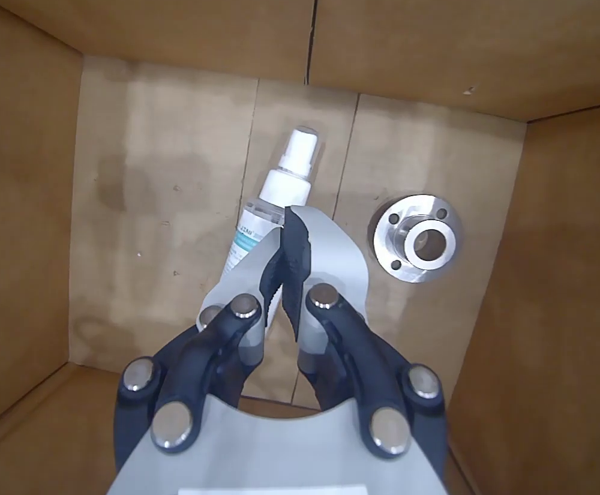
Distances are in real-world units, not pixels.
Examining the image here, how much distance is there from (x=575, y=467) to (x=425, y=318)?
10.3 centimetres

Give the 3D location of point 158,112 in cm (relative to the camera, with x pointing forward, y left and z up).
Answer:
(17.0, 8.8, 8.4)

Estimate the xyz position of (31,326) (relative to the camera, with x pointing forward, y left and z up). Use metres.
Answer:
(0.170, 0.167, -0.050)

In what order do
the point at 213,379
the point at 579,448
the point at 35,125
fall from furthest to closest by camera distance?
1. the point at 35,125
2. the point at 579,448
3. the point at 213,379

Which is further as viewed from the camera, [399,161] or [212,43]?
[399,161]

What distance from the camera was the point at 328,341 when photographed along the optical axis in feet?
0.274

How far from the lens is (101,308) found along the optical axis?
19.8 cm

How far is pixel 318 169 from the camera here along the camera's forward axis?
0.587 feet

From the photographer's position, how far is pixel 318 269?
3.76 inches

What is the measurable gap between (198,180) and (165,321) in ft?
0.335

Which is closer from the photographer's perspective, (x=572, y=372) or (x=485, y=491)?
(x=572, y=372)

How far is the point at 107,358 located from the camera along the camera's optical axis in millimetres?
207

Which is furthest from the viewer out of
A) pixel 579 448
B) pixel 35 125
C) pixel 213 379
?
pixel 35 125

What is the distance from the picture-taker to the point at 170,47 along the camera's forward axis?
0.140 m

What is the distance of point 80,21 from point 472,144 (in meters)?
0.225

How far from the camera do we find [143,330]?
0.666 ft

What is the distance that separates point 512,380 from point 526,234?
82 mm

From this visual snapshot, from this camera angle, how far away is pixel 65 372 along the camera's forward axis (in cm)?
19.8

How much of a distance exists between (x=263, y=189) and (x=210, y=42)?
3.05 inches

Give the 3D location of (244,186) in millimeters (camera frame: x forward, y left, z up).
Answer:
(182, 36, 38)

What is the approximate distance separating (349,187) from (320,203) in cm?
2.1

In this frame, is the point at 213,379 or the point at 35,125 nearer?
the point at 213,379

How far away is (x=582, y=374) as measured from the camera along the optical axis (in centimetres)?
12.1
